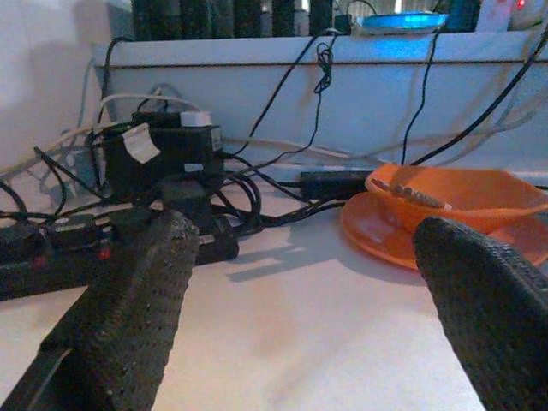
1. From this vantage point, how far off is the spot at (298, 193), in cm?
55.2 cm
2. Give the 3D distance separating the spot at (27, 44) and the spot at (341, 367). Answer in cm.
56.0 cm
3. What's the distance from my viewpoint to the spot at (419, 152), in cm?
54.2 cm
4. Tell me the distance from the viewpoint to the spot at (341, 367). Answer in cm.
23.1 cm
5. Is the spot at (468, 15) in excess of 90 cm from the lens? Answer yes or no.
no
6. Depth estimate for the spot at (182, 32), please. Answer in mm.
601 mm
